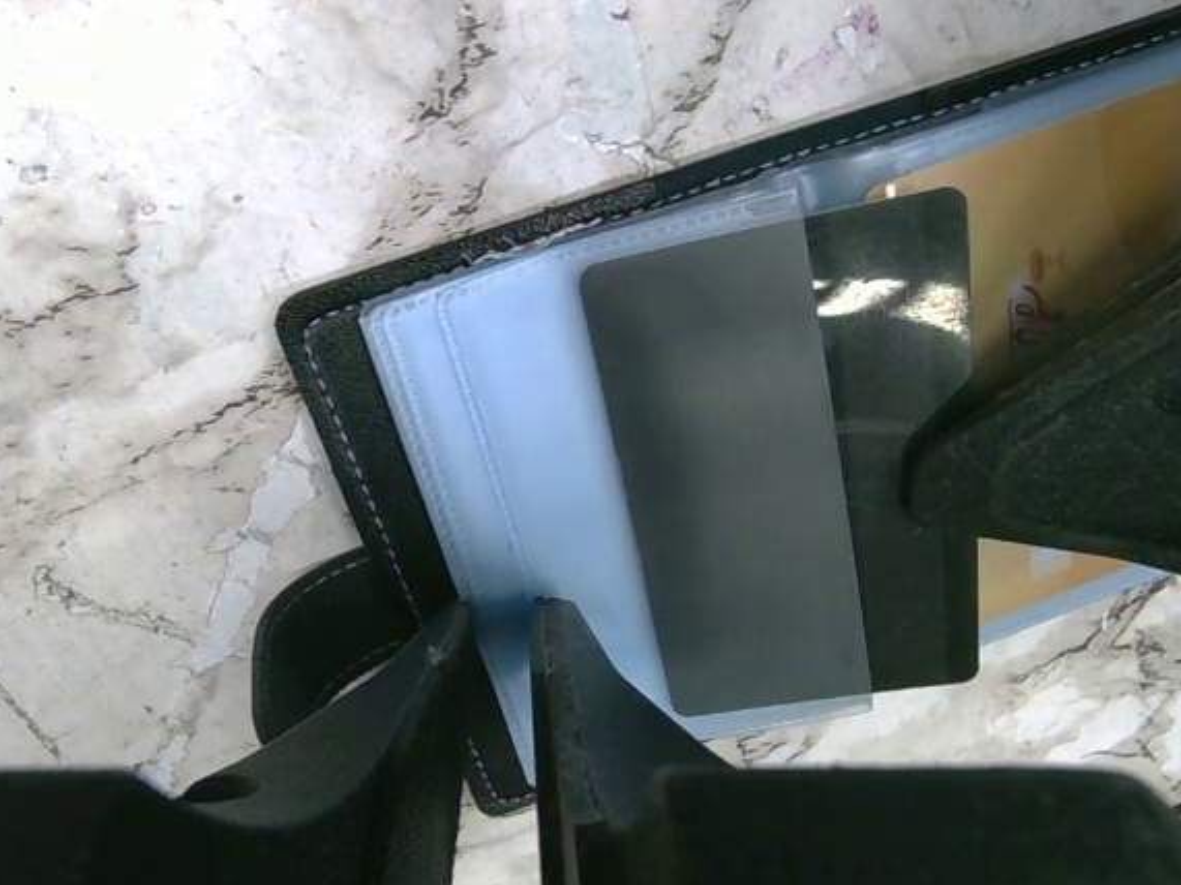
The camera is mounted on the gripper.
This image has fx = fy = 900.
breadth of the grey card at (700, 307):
3.5 cm.
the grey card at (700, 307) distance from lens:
13.3 cm.
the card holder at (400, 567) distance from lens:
14.4 cm.
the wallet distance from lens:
14.7 cm.
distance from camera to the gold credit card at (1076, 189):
13.8 cm.
